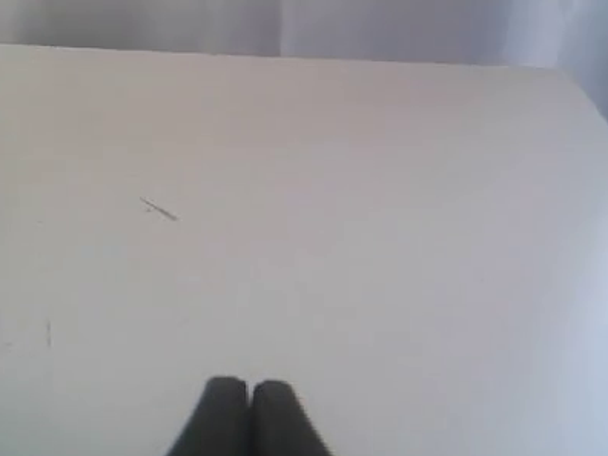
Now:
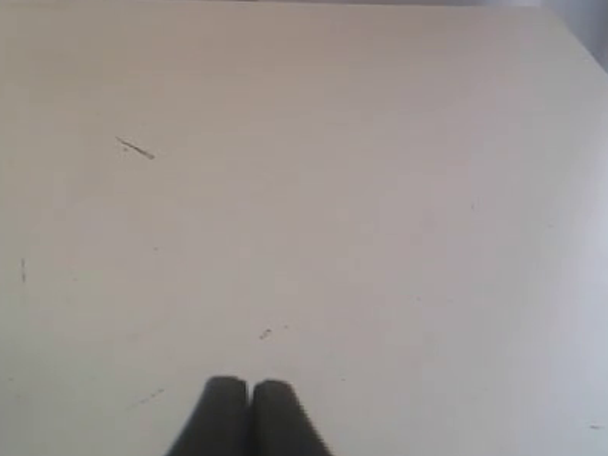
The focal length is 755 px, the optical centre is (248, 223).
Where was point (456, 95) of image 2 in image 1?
[471, 160]
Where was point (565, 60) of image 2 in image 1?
[579, 125]
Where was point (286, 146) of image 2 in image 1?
[303, 210]
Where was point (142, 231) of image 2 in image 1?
[163, 296]
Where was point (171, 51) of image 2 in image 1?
[194, 107]
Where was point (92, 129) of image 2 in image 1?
[118, 189]
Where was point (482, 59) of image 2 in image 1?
[497, 121]
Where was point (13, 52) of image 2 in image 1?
[43, 106]
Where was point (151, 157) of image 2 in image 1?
[173, 219]
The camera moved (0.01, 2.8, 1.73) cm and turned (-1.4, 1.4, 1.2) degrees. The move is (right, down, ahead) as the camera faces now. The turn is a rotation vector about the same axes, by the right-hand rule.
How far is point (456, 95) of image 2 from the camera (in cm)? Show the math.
In image 1: (471, 160)
Lens distortion: small
Corrected for the turn = (471, 160) rotated by (1.4, -1.4, -1.2) degrees = (450, 137)
Parallax in y = 137 − 95 = 42 px
Pixels from centre = 137 − 223 = -86 px
Depth = (focal length × move down − pixels from centre × move ahead) ÷ parallax = (755 × 2.8 − (-86) × 1.73) ÷ 42 = (2114 − (-148.78)) ÷ 42 = 2262.78 ÷ 42 = 53.9 cm
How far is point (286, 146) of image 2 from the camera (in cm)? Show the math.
In image 1: (303, 210)
Lens distortion: small
Corrected for the turn = (303, 210) rotated by (1.4, -1.4, -1.2) degrees = (284, 191)
Parallax in y = 191 − 146 = 45 px
Pixels from centre = 191 − 223 = -32 px
Depth = (focal length × move down − pixels from centre × move ahead) ÷ parallax = (755 × 2.8 − (-32) × 1.73) ÷ 45 = (2114 − (-55.36)) ÷ 45 = 2169.36 ÷ 45 = 48.2 cm
